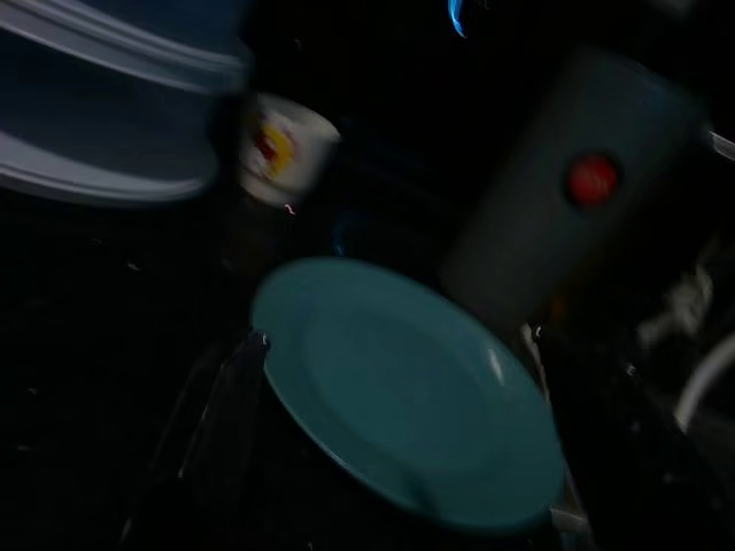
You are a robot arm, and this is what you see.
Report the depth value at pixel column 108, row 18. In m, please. about 0.257 m
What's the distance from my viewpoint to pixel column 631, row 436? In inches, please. about 2.9 in
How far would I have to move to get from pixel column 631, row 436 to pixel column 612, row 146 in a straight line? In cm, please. about 35.5 cm
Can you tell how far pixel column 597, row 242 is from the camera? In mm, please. about 418 mm
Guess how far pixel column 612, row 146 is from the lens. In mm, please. about 371 mm
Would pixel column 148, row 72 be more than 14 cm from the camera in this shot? yes
